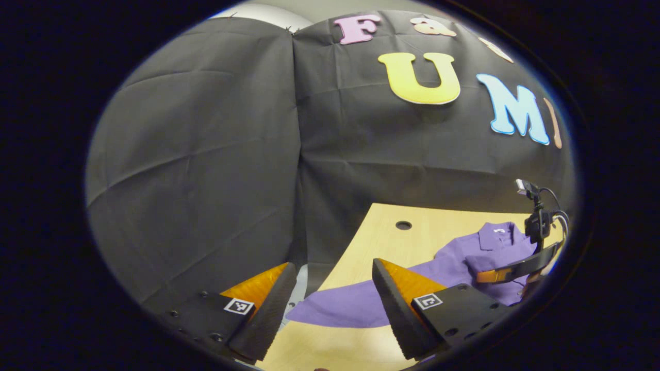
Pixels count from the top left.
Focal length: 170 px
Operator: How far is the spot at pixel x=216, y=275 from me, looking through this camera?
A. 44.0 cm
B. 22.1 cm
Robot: A. 44.0 cm
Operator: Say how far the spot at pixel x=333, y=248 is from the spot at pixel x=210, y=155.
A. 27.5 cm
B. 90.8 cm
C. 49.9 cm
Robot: B. 90.8 cm
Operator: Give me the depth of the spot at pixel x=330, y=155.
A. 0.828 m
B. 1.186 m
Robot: A. 0.828 m
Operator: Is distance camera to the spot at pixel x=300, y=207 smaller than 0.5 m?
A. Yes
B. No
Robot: B. No
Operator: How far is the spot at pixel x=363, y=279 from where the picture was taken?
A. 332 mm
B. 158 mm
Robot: A. 332 mm
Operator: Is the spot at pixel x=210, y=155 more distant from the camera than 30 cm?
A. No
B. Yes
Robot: B. Yes
